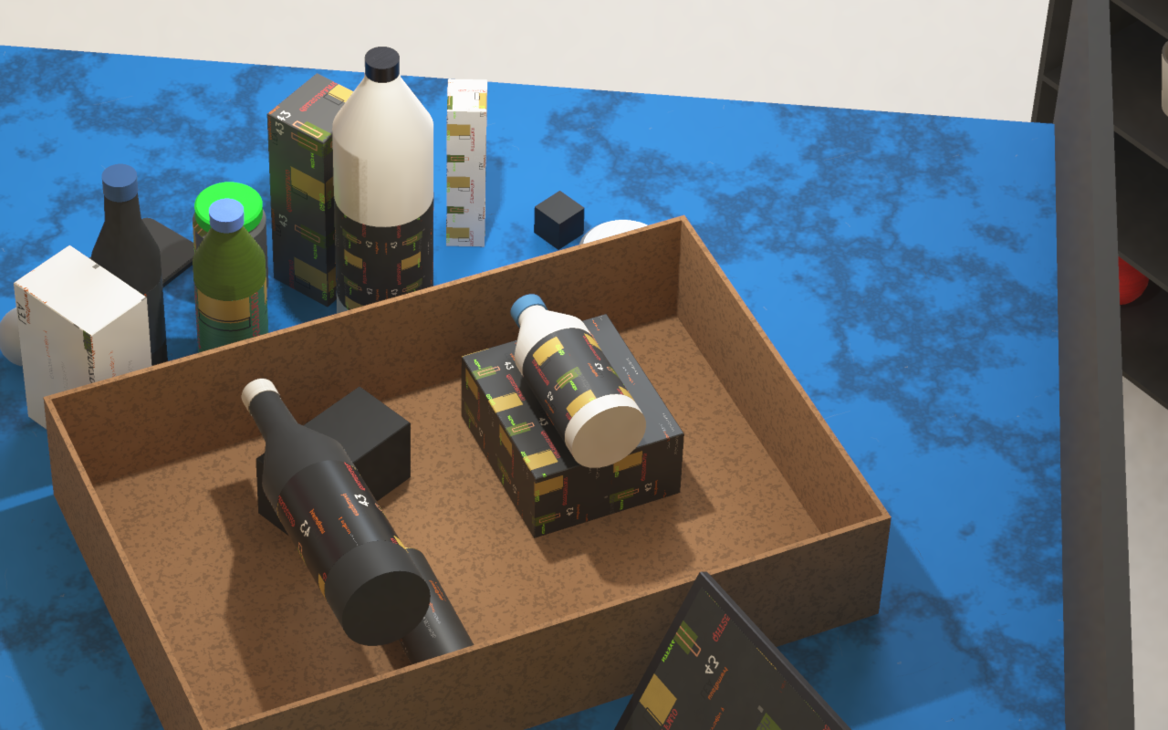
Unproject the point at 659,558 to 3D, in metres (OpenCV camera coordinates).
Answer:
(0.065, 0.166, 3.131)

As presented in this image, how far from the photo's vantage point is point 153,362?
10.649 feet

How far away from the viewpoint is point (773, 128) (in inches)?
139.35

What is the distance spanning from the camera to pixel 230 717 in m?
2.992

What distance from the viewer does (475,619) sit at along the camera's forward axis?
3.076 m

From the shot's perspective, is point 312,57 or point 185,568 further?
point 312,57

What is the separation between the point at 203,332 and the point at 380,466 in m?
0.214

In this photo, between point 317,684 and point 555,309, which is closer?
point 317,684

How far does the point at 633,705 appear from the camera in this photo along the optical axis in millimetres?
2942

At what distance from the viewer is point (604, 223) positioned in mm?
3384

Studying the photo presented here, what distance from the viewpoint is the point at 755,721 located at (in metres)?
2.843

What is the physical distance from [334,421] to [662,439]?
0.929 feet

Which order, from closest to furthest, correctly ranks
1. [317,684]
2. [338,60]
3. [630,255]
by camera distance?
[317,684] < [630,255] < [338,60]

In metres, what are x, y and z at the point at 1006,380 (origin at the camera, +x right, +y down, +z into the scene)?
(0.383, 0.014, 3.302)

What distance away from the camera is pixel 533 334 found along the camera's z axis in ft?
10.251

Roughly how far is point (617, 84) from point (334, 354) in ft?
5.722

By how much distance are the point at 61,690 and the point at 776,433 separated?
2.165 feet

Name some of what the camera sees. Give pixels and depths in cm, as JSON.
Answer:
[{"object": "box", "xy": [77, 328], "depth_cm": 308.3}]
